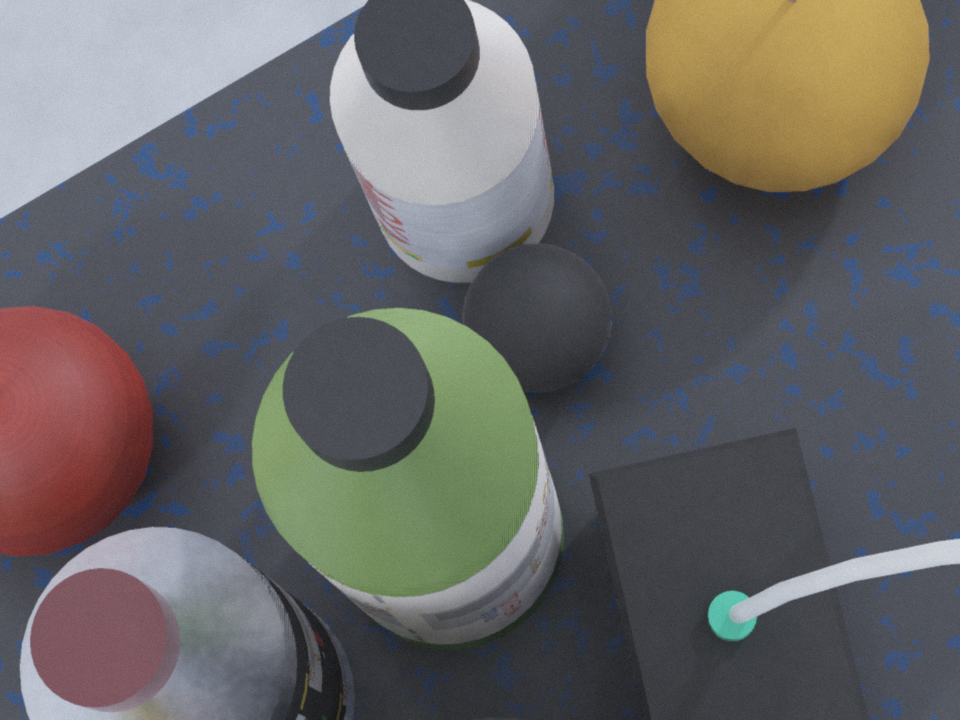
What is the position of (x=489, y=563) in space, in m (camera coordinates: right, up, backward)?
(0.002, -0.048, -0.498)

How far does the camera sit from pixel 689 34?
1.898 feet

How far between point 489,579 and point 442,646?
0.298 ft

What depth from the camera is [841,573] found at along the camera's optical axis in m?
0.47

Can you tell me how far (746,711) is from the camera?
0.54 metres

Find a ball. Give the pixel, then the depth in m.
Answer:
(541, 314), 0.586 m

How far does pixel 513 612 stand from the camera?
1.902 ft

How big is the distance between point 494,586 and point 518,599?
44mm

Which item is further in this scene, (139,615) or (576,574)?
(576,574)

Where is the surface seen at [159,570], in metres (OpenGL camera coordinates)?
(-0.074, -0.048, -0.487)

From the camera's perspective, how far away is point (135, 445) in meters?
0.59

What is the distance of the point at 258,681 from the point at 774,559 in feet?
0.46

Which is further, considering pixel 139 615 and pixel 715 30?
pixel 715 30

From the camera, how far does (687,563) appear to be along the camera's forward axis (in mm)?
548

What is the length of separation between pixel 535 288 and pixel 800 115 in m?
0.09

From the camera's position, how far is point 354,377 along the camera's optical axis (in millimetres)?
433

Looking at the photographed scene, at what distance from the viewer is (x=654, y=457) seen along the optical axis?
616 millimetres
